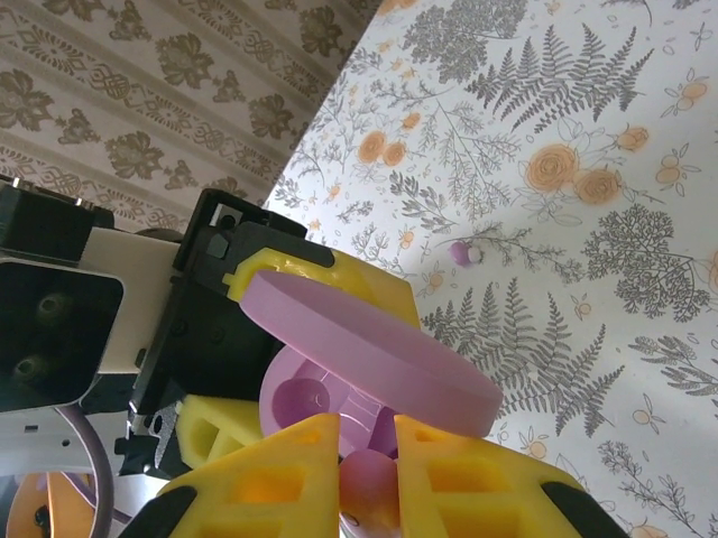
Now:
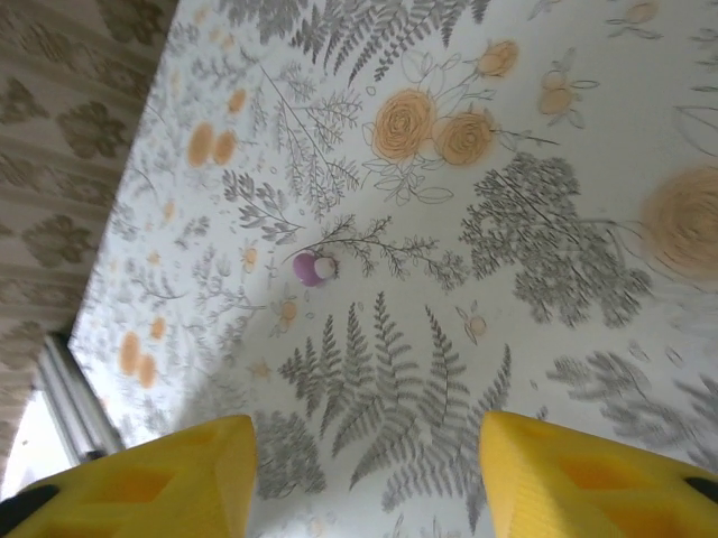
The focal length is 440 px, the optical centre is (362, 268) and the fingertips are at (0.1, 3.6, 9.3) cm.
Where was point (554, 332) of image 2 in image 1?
[639, 319]
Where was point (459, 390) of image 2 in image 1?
[563, 348]
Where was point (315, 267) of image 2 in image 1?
[468, 253]
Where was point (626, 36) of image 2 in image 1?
out of view
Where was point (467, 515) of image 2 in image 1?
[555, 424]
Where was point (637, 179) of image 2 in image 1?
[714, 235]
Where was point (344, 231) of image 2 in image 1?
[492, 232]
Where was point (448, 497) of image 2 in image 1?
[543, 412]
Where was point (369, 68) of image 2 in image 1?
[531, 123]
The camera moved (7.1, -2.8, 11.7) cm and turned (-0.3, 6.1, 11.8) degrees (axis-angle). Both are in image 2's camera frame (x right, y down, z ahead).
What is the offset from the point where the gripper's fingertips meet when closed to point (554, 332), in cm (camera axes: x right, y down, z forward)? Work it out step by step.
Same point in image 1: (639, 319)
Lens distortion: small
With the camera's turn undone = (639, 319) rotated by (0.3, -6.1, -11.8) degrees = (582, 264)
Disparity in y = 264 - 332 = -68 px
Pixels from centre = 264 - 268 = -4 px
Depth = (focal length · move down - pixels from centre · move ahead) / disparity = (440 · (-2.8) - (-4) · 11.7) / (-68) = (-1232 - (-46.8)) / (-68) = -1185.2 / (-68) = 17.4 cm
Right of the camera = (x - centre x) · depth / focal length = (554 - 362) · 17.4 / 440 = 7.6 cm
Down from the camera = (y - centre y) · depth / focal length = (332 - 268) · 17.4 / 440 = 2.5 cm
From the fingertips = (right, down, depth) - fingertips = (7.6, 2.5, 17.4) - (0.1, 3.6, 9.3) = (7.5, -1.1, 8.1) cm
Between the fingers? no
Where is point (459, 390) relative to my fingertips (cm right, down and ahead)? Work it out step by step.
Same point in image 1: (563, 348)
Lens distortion: small
With the camera's turn undone = (563, 348) rotated by (0.3, -6.1, -11.8) degrees = (520, 306)
Disparity in y = 306 - 390 = -84 px
Pixels from centre = 306 - 268 = 38 px
Depth = (focal length · move down - pixels from centre · move ahead) / disparity = (440 · (-2.8) - 38 · 11.7) / (-84) = (-1232 - 444.6) / (-84) = -1676.6 / (-84) = 20.0 cm
Right of the camera = (x - centre x) · depth / focal length = (459 - 362) · 20.0 / 440 = 4.4 cm
Down from the camera = (y - centre y) · depth / focal length = (390 - 268) · 20.0 / 440 = 5.5 cm
From the fingertips = (right, down, depth) - fingertips = (4.4, 5.5, 20.0) - (0.1, 3.6, 9.3) = (4.3, 1.9, 10.7) cm
Between the fingers? no
